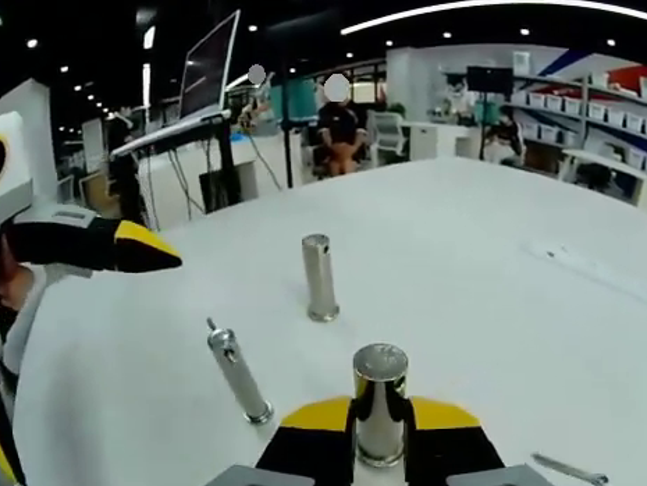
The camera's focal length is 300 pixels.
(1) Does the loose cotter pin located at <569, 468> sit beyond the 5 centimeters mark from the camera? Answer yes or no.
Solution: yes
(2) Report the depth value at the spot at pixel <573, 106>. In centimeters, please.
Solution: 314.2 centimeters
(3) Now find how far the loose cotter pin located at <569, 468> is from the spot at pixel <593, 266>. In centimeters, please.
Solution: 27.5 centimeters
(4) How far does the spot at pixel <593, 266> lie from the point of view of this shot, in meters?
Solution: 0.243 meters
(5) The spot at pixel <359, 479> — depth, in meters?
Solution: 0.107 meters
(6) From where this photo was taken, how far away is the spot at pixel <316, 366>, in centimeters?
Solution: 18.0 centimeters
